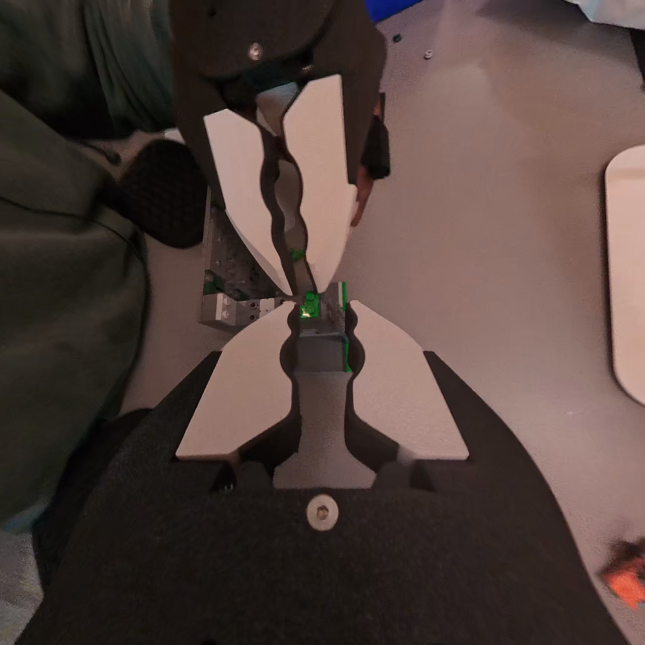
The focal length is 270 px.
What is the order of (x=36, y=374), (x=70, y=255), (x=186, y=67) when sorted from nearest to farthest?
(x=186, y=67) → (x=36, y=374) → (x=70, y=255)

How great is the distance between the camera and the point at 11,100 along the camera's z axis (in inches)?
9.86

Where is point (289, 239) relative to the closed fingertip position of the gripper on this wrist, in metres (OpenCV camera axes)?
(-0.038, -0.086, 0.165)

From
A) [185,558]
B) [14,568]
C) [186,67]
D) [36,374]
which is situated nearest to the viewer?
[185,558]

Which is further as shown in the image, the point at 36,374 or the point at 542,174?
the point at 542,174

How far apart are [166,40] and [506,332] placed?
0.39 m

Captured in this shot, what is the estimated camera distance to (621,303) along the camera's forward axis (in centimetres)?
21.4

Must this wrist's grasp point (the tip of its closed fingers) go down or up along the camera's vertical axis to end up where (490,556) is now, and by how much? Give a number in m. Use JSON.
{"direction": "down", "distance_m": 0.047}

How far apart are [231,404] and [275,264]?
3.36 inches

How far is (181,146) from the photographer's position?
36.1 cm

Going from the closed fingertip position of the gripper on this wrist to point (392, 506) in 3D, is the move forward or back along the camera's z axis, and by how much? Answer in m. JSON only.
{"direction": "back", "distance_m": 0.094}

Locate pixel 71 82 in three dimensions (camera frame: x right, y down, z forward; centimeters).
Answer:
(-26.5, -25.3, 28.5)

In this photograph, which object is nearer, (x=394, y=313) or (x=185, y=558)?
(x=185, y=558)

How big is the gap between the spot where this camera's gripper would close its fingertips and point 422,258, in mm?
165

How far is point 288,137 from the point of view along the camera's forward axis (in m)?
0.12

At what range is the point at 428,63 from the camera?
1.049 feet

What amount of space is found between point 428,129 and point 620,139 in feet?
0.56

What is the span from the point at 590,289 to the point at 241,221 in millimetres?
279

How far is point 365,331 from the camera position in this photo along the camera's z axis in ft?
0.34

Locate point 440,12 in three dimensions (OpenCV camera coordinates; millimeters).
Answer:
(146, -382, 334)

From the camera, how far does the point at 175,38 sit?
0.12 meters

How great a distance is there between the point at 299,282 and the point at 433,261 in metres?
0.14

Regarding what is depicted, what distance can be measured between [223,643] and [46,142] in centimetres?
41.7

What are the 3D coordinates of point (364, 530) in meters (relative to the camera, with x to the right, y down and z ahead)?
(0.007, 0.036, 0.047)

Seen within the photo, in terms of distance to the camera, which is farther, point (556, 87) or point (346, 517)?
point (556, 87)

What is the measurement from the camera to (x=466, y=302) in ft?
0.81

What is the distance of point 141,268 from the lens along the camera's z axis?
333 millimetres
